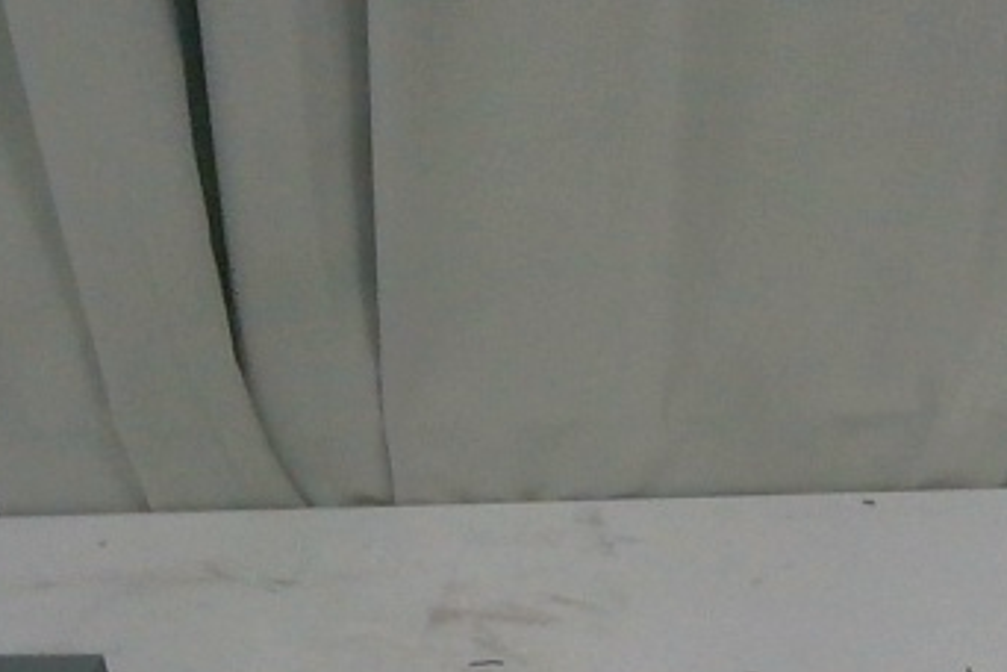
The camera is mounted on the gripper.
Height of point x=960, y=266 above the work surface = 137 mm.
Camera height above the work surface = 329 mm.
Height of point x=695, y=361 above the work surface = 88 mm.
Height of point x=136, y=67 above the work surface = 240 mm.
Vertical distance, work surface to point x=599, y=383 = 77 mm.
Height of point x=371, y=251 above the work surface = 152 mm.
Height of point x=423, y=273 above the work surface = 141 mm.
